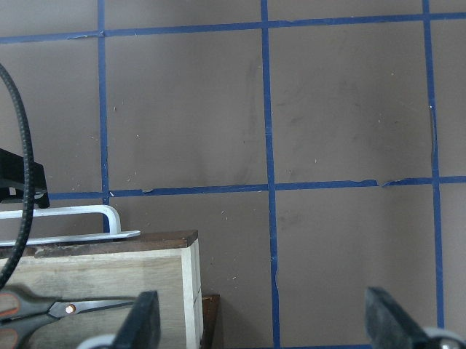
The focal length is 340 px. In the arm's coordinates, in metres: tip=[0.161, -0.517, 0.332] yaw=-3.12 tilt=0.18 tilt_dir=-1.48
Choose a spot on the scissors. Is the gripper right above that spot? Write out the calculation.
Scissors: at (25, 313)
Going straight down, the gripper lands at: (248, 231)
Error right in the image ≈ -0.241 m
Error up in the image ≈ -0.069 m
Image right, in the arm's axes = (cos(yaw), sin(yaw)) = (cos(-3.12), sin(-3.12)) = (-1.000, -0.022)
Image up, in the arm's axes = (-sin(yaw), cos(yaw)) = (0.022, -1.000)
Move = error right * image right + error up * image up = -0.241 * (-1.000, -0.022) + (-0.069) * (0.022, -1.000) = (0.239, 0.074) m
Goal = tip + move = (0.161, -0.517) + (0.239, 0.074) = (0.400, -0.443) m
Distance to move = sqrt(0.239^2 + 0.074^2) = 0.250 m
Lined up (within 0.02 m)? 0.250 >= 0.02, so no
